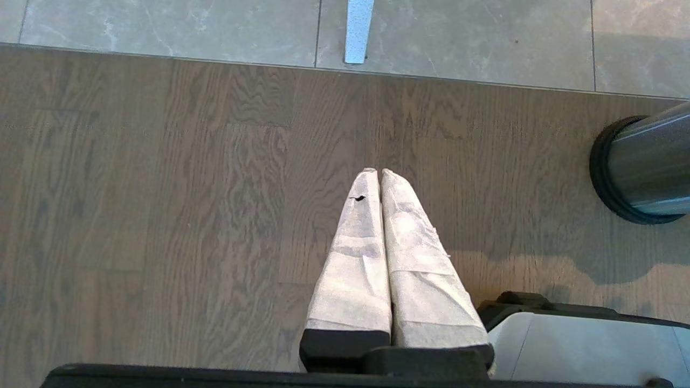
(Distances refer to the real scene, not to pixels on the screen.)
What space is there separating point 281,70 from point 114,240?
0.470 meters

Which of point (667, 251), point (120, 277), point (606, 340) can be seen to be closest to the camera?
point (606, 340)

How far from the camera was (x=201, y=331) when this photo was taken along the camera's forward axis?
2.138ft

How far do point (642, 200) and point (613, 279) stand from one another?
167mm

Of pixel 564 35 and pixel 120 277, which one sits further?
pixel 564 35

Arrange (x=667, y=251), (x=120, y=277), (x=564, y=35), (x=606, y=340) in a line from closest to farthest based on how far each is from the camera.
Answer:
(x=606, y=340)
(x=120, y=277)
(x=667, y=251)
(x=564, y=35)

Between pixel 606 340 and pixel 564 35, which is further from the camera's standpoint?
pixel 564 35

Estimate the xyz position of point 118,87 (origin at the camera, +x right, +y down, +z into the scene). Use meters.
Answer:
(-0.464, -0.228, 0.709)

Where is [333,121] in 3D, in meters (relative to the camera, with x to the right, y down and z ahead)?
(-0.024, -0.160, 0.722)

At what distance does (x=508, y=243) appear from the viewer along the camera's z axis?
27.68 inches

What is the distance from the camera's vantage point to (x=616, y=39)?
776 mm

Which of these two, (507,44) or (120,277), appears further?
(507,44)

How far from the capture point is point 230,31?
739 millimetres

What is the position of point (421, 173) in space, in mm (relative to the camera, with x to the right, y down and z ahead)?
(155, -52, 715)

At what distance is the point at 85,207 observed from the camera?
674 millimetres

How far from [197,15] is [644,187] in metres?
0.950

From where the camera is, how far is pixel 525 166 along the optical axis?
727mm

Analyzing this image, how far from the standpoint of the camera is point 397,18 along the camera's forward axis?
76.1cm

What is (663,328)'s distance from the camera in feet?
1.436

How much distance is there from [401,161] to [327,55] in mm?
277

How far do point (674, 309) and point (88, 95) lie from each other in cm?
125.7

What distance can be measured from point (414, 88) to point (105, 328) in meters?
0.765

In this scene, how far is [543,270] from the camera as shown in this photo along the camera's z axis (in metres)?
0.699
